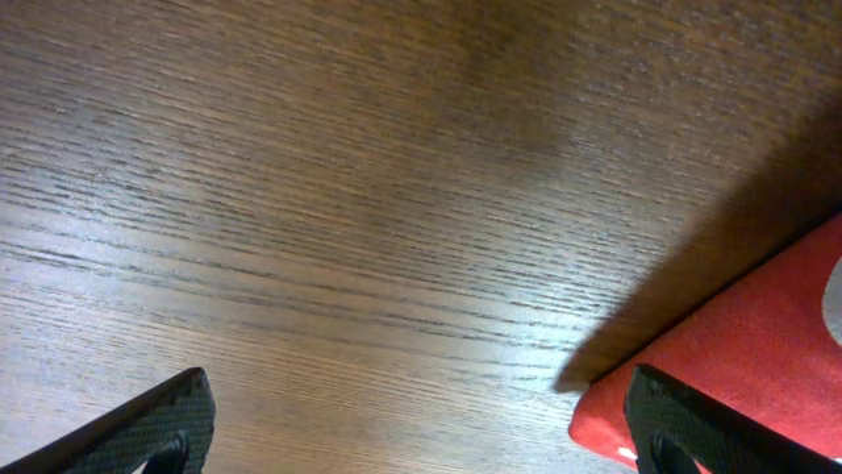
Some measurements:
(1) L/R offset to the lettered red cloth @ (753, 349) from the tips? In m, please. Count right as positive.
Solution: +0.096
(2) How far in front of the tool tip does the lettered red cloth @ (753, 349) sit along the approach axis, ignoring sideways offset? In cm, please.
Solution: 2.5
